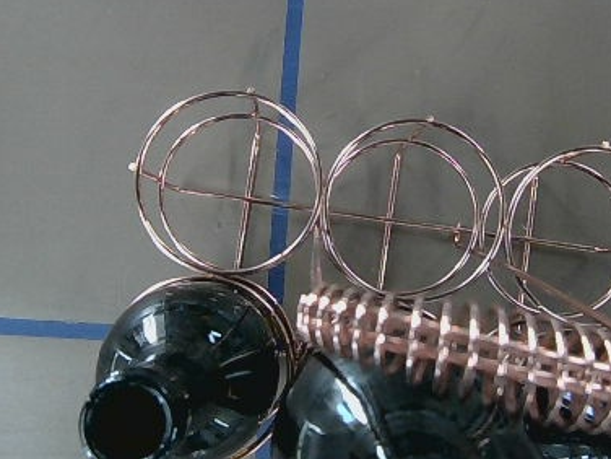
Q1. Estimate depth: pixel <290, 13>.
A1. Approx. 46.5 cm.

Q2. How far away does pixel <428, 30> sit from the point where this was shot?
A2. Approx. 46.3 cm.

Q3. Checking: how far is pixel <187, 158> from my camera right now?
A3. Approx. 46.5 cm.

